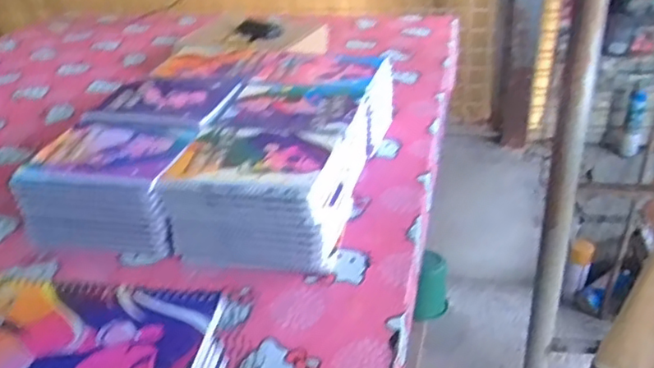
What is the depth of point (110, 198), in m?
0.800
